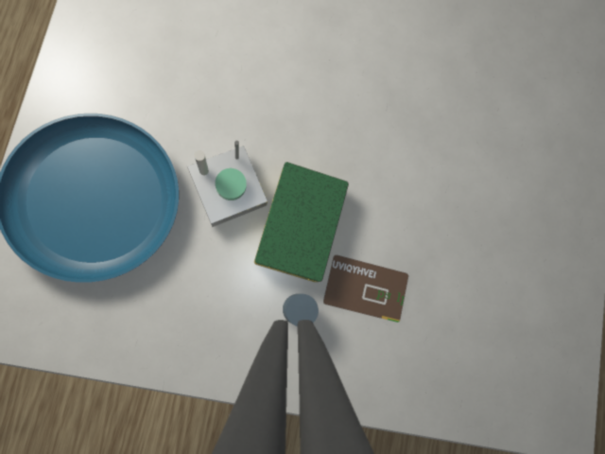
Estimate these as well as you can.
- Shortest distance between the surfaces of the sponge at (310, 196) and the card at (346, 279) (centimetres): 1
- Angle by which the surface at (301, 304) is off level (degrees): 0
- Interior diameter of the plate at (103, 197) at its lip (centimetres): 16
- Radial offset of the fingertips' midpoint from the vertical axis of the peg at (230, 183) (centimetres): 12
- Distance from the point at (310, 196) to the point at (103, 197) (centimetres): 21
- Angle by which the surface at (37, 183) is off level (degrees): 0
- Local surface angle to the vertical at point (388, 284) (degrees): 90
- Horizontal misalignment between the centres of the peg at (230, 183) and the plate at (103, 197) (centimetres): 13
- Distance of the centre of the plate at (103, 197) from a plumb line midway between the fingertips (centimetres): 19
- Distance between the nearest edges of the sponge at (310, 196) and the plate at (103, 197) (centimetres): 9
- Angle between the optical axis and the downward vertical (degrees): 12
